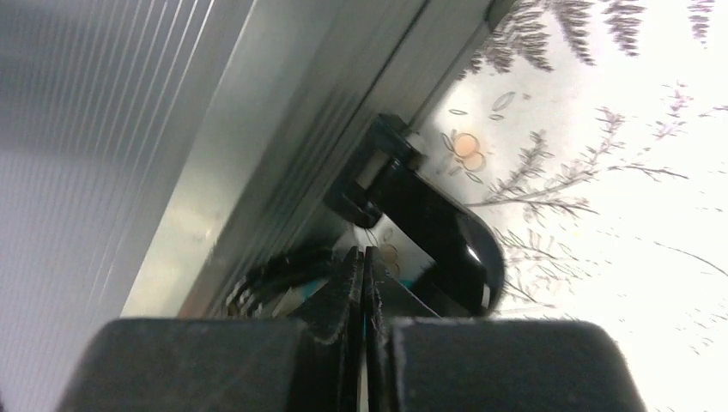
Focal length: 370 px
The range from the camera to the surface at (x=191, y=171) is 3.5 in.
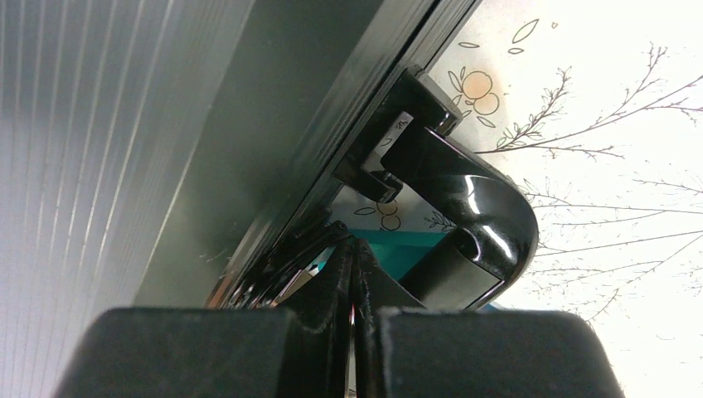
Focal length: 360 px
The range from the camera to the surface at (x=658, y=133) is 4.5 in.
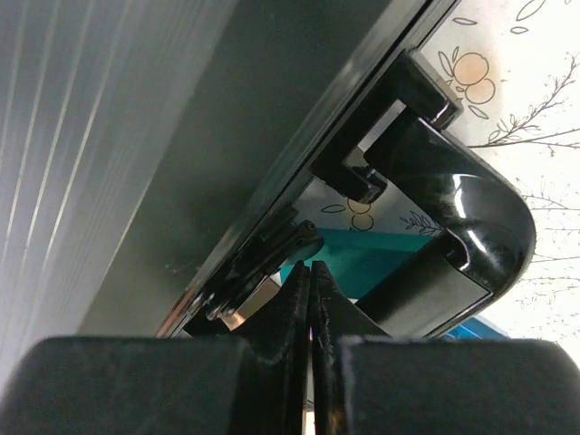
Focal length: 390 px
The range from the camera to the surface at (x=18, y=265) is 3.2 in.
